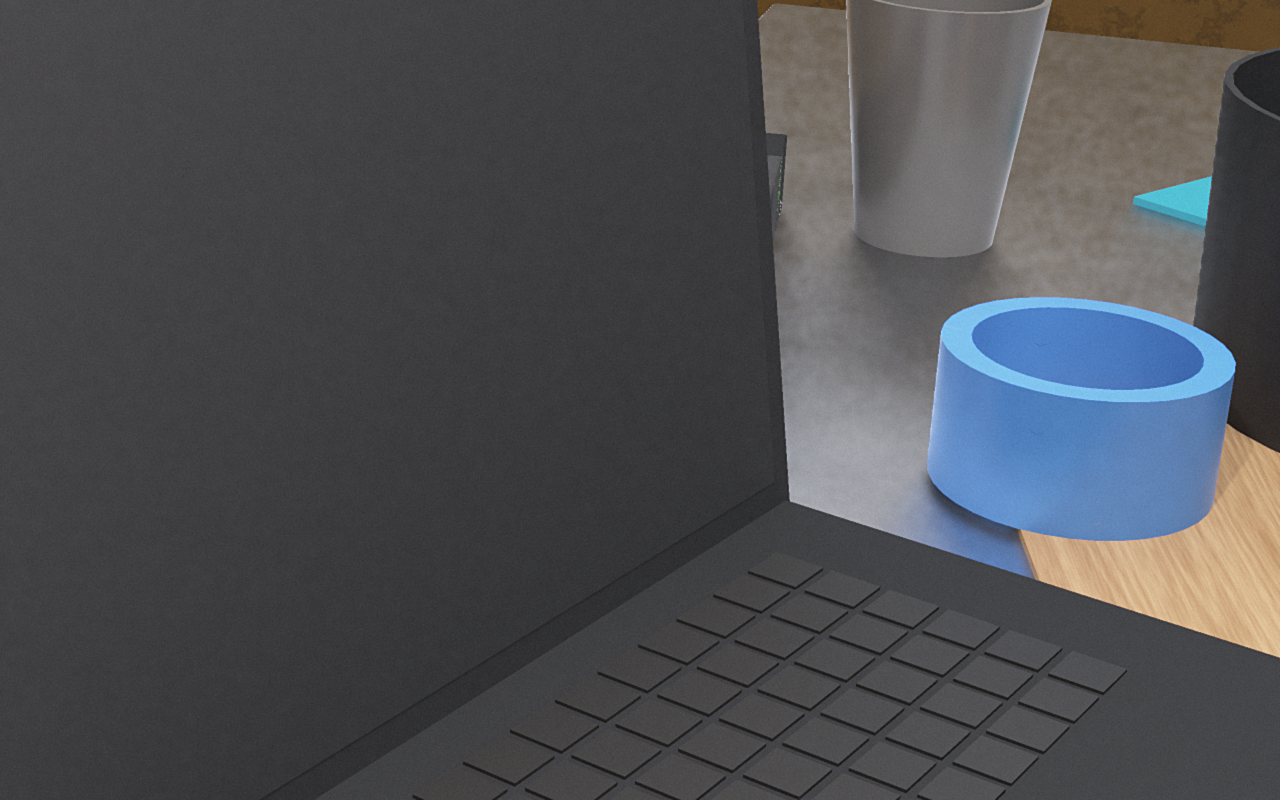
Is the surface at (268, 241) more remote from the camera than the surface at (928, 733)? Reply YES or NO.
NO
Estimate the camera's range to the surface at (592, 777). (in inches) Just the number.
20.8
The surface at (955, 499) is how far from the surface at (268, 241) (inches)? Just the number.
12.1
